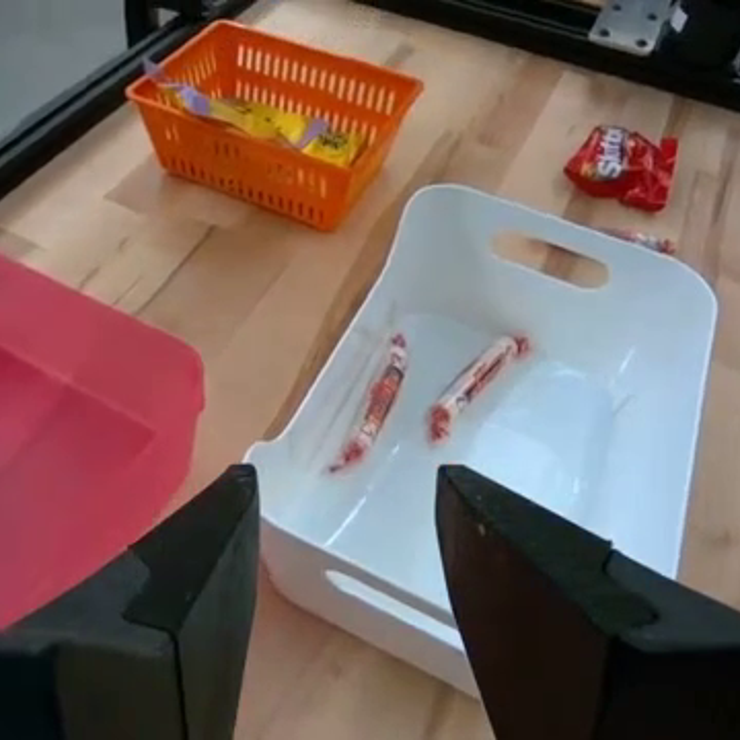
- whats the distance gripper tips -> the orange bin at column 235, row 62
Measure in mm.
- 430mm.
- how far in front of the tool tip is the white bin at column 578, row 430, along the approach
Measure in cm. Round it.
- 20cm.
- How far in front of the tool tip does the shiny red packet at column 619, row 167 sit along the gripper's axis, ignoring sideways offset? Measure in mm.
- 362mm.
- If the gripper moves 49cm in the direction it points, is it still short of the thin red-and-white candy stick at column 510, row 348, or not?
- No.
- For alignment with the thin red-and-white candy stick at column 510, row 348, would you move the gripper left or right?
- Right.
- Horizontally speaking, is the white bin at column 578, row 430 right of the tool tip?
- Yes.
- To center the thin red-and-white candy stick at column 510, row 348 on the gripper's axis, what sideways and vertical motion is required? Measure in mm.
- 104mm to the right, 49mm down.
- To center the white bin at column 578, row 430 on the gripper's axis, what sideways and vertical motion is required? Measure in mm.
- 132mm to the right, 82mm down.
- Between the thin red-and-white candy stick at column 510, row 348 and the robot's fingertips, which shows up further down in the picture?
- The robot's fingertips.
